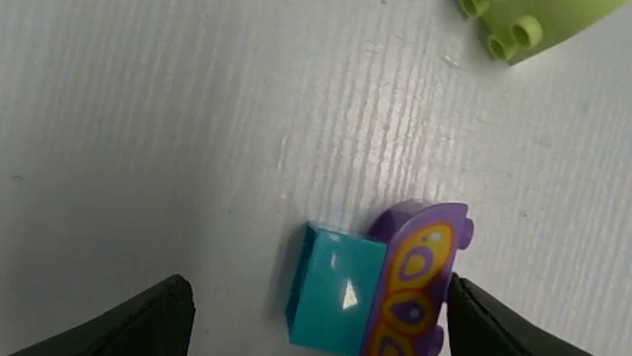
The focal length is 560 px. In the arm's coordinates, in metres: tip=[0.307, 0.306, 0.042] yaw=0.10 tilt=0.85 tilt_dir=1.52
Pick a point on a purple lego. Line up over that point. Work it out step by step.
Purple lego: at (424, 234)
Where the gripper would land: (318, 290)
Gap right in the picture ~ 0.028 m
Gap up in the picture ~ 0.015 m
Picture right, in the arm's axes = (cos(yaw), sin(yaw)) = (cos(0.10), sin(0.10)) = (0.995, 0.100)
Picture up, in the arm's axes = (-sin(yaw), cos(yaw)) = (-0.100, 0.995)
Move = gap right * picture right + gap up * picture up = 0.028 * (0.995, 0.100) + 0.015 * (-0.100, 0.995) = (0.026, 0.018) m
New position = tip + move = (0.307, 0.306) + (0.026, 0.018) = (0.333, 0.324) m
Length of the move = sqrt(0.026**2 + 0.018**2) = 0.032 m
Already lined up (within 0.02 m)? 0.032 >= 0.02, so no
